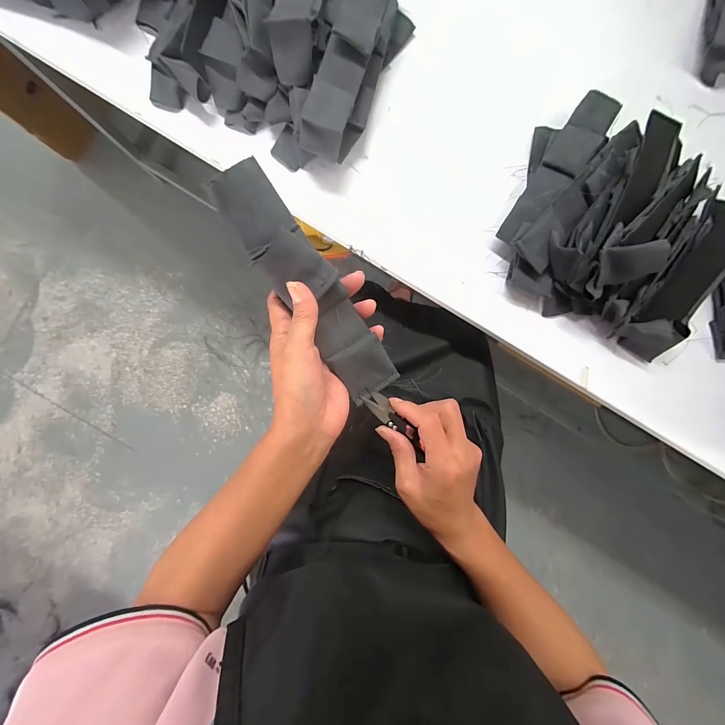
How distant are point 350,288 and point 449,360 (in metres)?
0.268

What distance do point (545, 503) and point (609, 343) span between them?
3.309 feet

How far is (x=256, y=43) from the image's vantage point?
329mm

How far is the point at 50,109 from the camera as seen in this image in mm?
960

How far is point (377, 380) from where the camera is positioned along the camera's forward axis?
26.9cm

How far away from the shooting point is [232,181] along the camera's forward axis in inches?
8.34

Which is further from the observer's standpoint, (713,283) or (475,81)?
(475,81)

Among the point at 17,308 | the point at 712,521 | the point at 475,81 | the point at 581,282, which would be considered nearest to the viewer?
the point at 581,282

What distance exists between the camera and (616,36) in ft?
1.371

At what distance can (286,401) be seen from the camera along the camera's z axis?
0.213 m

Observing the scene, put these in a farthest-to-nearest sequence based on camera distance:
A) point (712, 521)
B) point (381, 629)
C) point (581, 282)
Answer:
point (712, 521)
point (581, 282)
point (381, 629)

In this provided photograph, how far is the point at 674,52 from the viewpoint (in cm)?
40.1

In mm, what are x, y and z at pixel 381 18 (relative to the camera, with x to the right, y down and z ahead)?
(21, -387, 344)

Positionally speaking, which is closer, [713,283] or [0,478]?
[713,283]

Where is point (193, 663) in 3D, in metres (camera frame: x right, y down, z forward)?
(-0.097, 0.172, 0.175)

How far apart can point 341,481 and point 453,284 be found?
0.918ft

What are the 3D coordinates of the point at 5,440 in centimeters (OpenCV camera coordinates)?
(-146.7, 32.1, 126.0)

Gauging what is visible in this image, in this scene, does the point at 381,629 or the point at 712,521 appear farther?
the point at 712,521

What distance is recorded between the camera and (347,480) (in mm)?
359

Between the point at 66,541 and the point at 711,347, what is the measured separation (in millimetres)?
2015

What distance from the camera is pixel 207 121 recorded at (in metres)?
0.390

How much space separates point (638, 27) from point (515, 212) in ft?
1.119

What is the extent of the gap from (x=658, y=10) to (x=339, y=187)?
49.5cm
